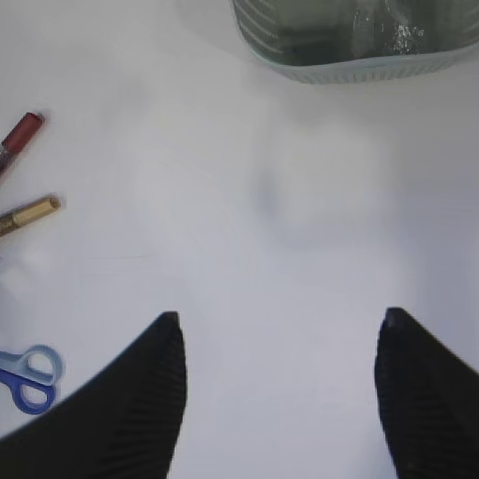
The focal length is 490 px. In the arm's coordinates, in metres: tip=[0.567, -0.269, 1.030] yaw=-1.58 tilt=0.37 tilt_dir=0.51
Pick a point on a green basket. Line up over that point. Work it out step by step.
Green basket: pixel (369, 35)
Going straight down, the gripper lands at: (332, 223)
Gap right in the image ≈ 0.023 m
Gap up in the image ≈ 0.129 m
Image right, in the arm's axes = (cos(yaw), sin(yaw)) = (cos(-1.58), sin(-1.58)) = (-0.009, -1.000)
Image up, in the arm's axes = (-sin(yaw), cos(yaw)) = (1.000, -0.009)
Move = gap right × image right + gap up × image up = 0.023 × (-0.009, -1.000) + 0.129 × (1.000, -0.009) = (0.129, -0.024) m
New position = tip + move = (0.567, -0.269) + (0.129, -0.024) = (0.696, -0.293) m
Distance to move = √(0.129² + (-0.024)²) = 0.131 m
Lined up before the move (within 0.02 m)? 0.131 ≥ 0.02, so no
